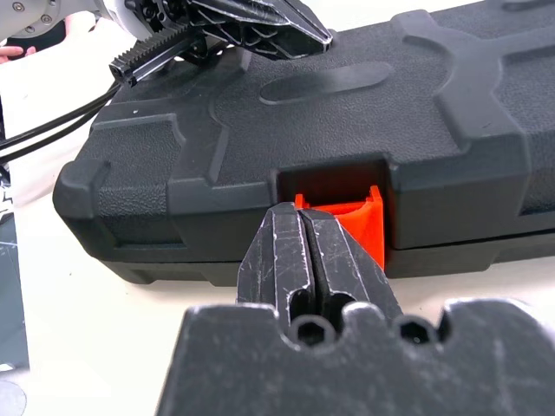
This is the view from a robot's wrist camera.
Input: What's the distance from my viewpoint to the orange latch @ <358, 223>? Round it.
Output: 0.12 metres
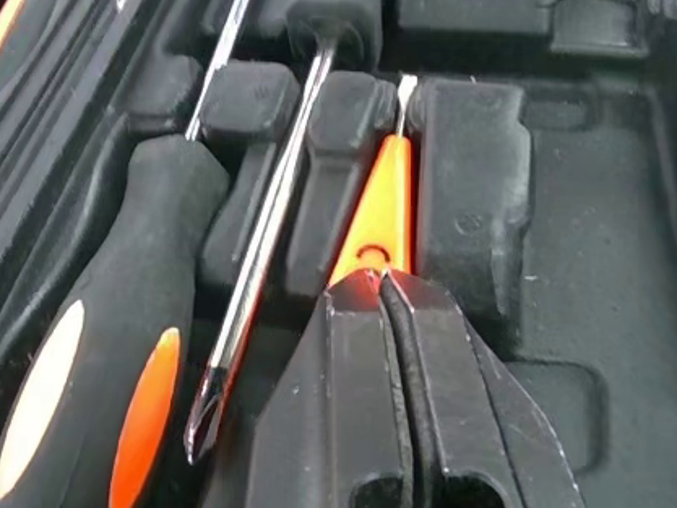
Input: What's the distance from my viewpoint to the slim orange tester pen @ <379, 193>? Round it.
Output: 0.12 metres
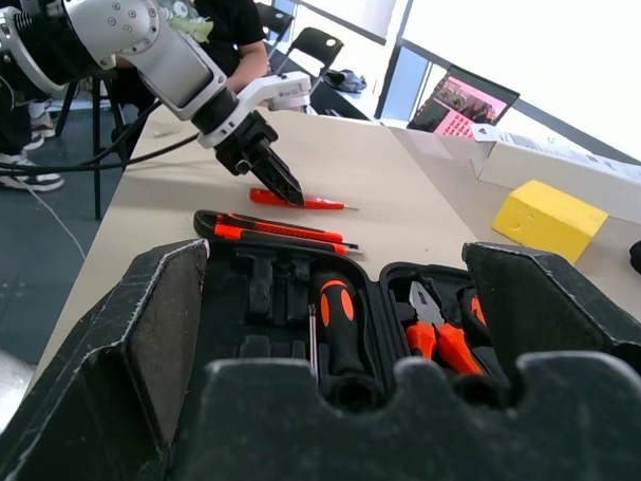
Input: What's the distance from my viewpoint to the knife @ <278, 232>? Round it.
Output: 0.38 metres
